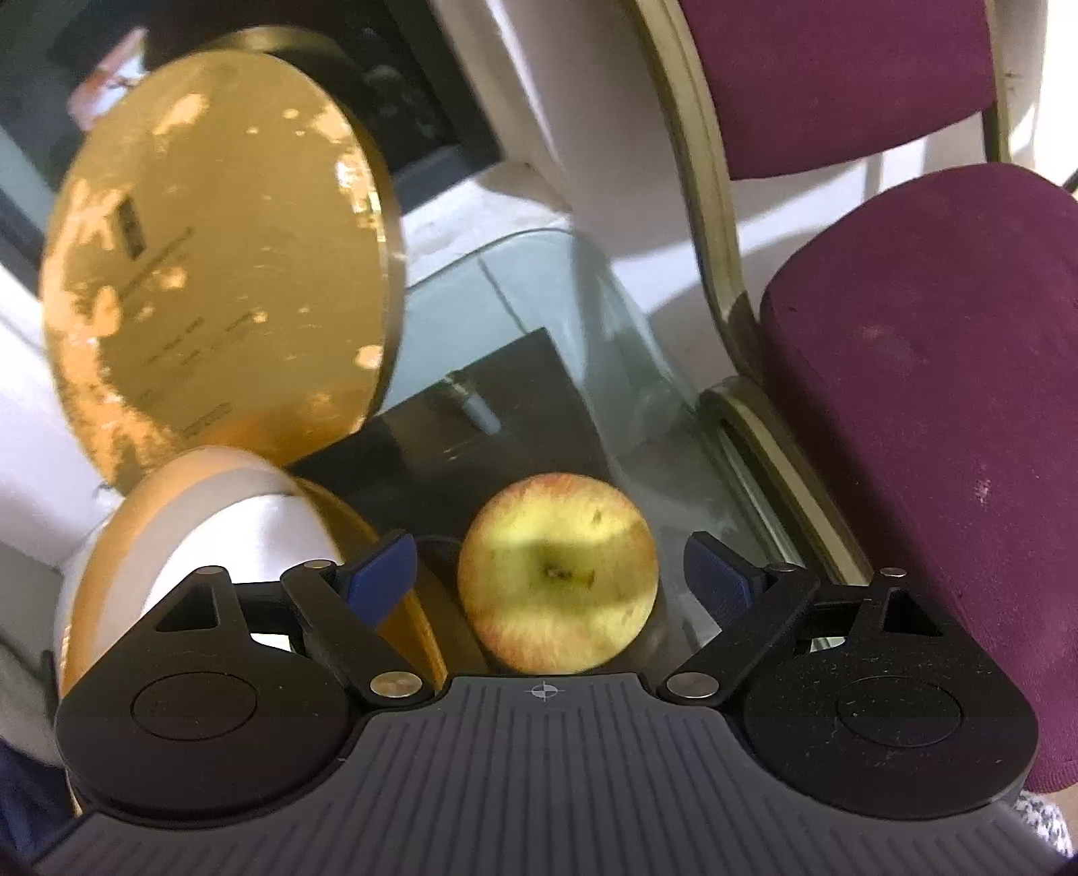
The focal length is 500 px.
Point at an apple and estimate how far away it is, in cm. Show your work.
Pixel: (559, 564)
Endpoints: (457, 573), (657, 573)
Apparent size = 657 - 457 = 200 px
Real size ≈ 7.0 cm
Depth = focal length · real size / apparent size = 500 · 7.0 / 200 = 17.5 cm
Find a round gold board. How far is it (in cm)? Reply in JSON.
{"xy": [222, 269], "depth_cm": 25.9}
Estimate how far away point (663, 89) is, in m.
0.224
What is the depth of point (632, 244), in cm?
39.2
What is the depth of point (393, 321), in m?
0.285
